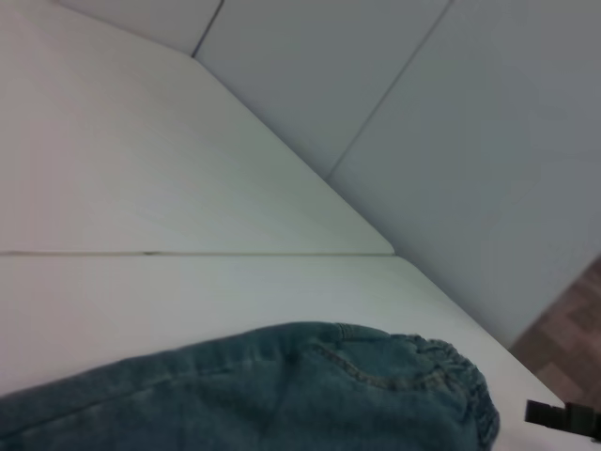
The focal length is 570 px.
Between the point at (x=212, y=40) and the point at (x=216, y=303), the one that comes first in depth is the point at (x=216, y=303).
The distance between the lens and the point at (x=368, y=220) is 91.1 centimeters.
The z-distance from the camera to the point at (x=591, y=343) is 328.2 centimeters.
The camera sees the point at (x=289, y=390) at a depth of 38.3 centimeters.
From the point at (x=216, y=303) to the point at (x=341, y=395) it is 13.0 centimeters.
The direct distance between the point at (x=591, y=343) and the point at (x=289, y=390) works out to 340.0 centimeters.
The camera is separated from the point at (x=116, y=331) by 36.6 centimeters.
In camera coordinates, the point at (x=341, y=395) has a depth of 38.2 centimeters.
